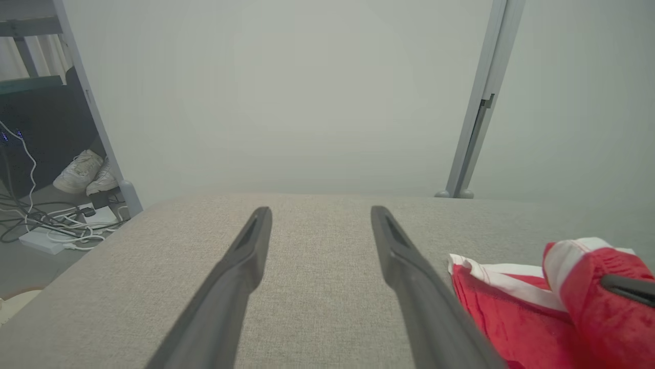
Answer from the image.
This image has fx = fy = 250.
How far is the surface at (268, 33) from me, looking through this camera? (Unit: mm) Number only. 558
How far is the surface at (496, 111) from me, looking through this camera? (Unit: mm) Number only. 624
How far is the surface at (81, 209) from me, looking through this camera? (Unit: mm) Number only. 1028
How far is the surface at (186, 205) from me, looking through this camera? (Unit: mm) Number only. 399
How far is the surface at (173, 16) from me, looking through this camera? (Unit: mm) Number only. 544
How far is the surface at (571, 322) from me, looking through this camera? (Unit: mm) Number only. 201
